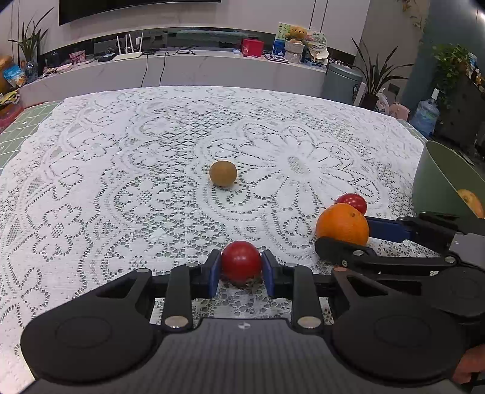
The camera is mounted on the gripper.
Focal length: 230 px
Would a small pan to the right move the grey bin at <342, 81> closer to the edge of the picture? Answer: no
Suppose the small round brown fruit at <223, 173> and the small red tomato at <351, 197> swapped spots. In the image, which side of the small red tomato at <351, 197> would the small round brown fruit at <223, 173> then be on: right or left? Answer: right
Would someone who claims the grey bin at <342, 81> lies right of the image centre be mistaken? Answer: no
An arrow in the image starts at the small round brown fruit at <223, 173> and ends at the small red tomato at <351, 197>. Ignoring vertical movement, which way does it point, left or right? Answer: right
